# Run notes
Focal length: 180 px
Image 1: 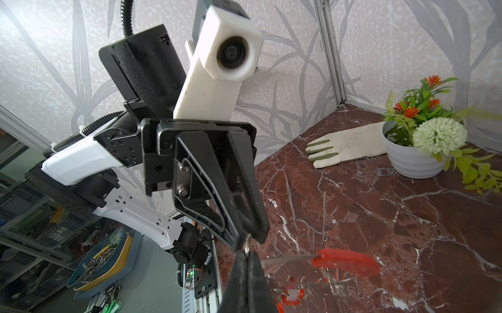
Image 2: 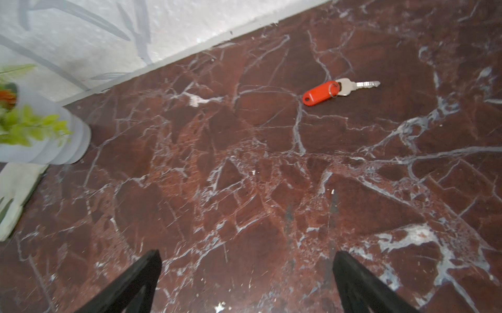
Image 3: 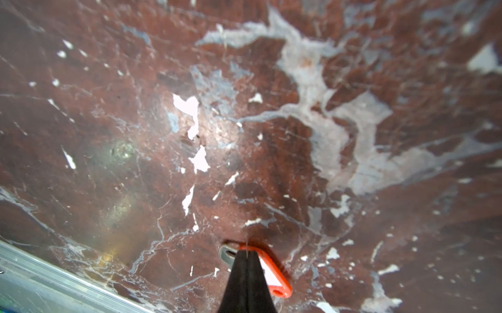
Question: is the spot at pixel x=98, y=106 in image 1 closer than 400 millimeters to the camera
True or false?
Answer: false

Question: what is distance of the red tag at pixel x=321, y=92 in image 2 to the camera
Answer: roughly 245 millimeters

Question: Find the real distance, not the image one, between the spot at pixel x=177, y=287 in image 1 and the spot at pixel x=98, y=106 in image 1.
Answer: roughly 605 millimeters

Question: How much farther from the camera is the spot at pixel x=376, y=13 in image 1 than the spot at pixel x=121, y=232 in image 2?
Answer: 197 millimeters

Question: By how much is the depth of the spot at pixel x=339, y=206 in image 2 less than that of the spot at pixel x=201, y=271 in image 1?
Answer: 325 millimeters

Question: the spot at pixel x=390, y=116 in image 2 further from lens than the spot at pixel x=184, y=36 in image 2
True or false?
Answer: false

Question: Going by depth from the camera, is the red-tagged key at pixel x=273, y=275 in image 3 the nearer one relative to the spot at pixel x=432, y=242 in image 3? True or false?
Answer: false

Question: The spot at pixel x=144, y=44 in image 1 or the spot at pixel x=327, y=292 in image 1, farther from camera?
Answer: the spot at pixel x=327, y=292 in image 1

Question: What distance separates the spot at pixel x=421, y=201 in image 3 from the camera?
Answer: roughly 69 millimeters

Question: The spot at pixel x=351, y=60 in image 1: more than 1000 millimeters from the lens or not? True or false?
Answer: false

